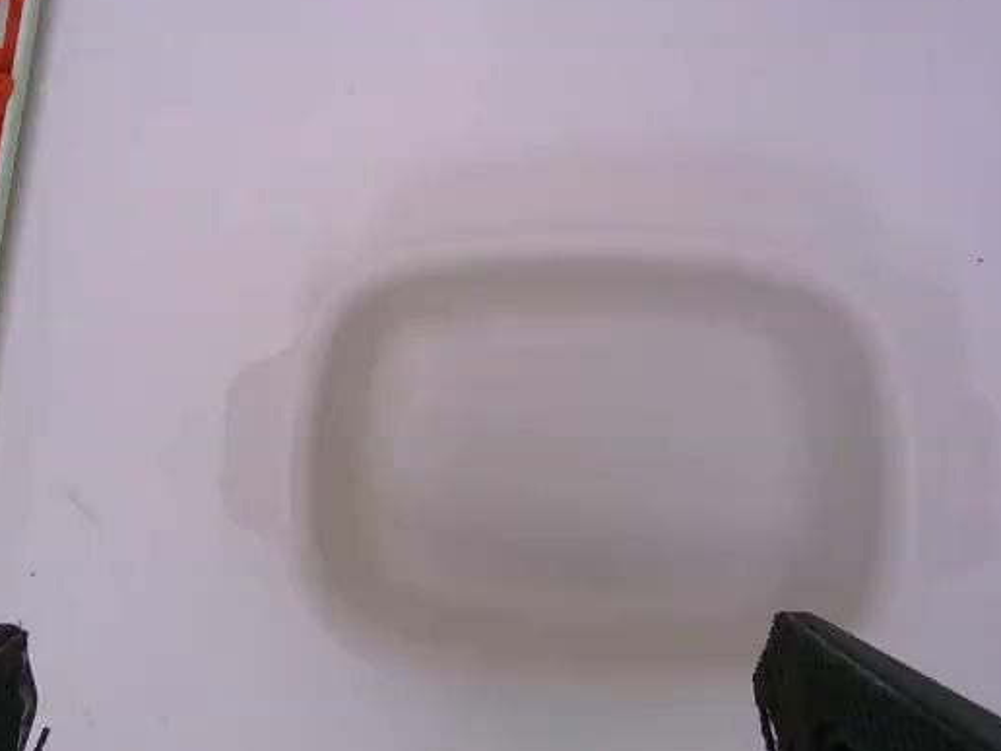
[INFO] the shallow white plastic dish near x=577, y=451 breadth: 19.7 centimetres
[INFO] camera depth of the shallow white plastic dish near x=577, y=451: 28.0 centimetres
